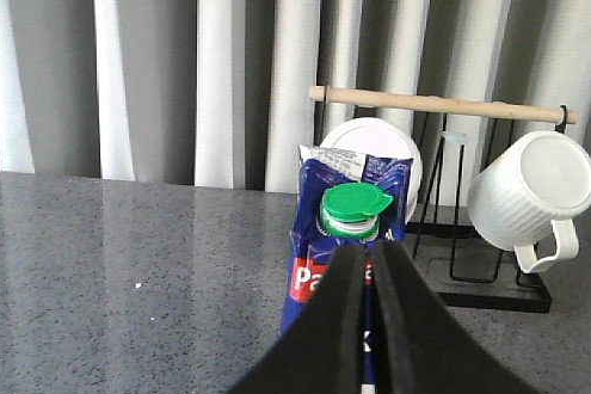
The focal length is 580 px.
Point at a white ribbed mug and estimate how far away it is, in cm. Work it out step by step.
Position in the image: (541, 183)
Edges: (495, 246), (588, 154)
Size in pixels = √((588 - 495)² + (246 - 154)²) = 131 px
True size ≈ 11.5 cm
Depth = focal length × true size / size in pixels = 580 × 11.5 / 131 = 50.9 cm
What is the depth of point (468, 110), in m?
0.533
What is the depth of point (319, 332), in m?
0.081
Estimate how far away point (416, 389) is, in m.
0.068
